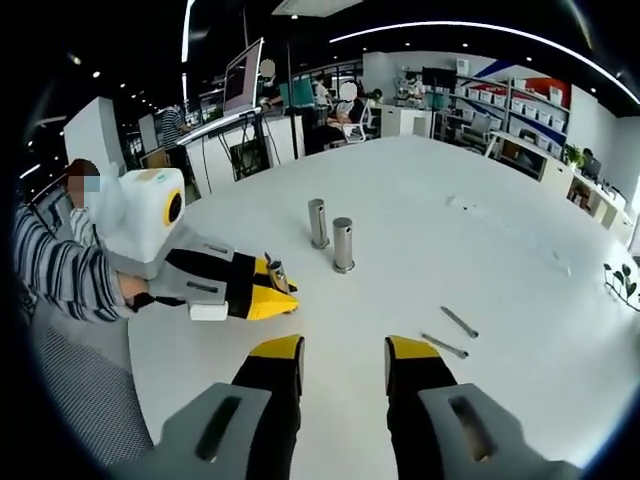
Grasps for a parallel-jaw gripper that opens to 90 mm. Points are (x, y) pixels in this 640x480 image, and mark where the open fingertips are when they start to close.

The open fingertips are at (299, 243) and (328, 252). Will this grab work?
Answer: No

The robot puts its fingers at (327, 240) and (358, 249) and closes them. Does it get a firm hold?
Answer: Yes

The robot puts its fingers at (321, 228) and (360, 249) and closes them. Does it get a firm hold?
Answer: No

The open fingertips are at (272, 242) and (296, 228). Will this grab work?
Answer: No

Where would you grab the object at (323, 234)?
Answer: [[302, 225], [334, 221]]

